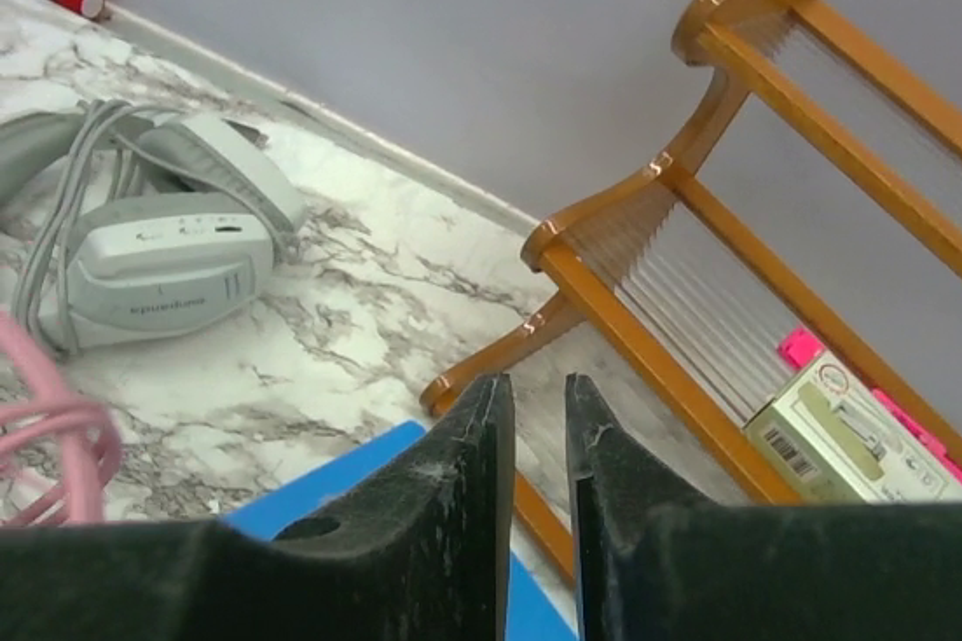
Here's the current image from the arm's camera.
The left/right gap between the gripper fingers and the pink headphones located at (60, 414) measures 117mm left.
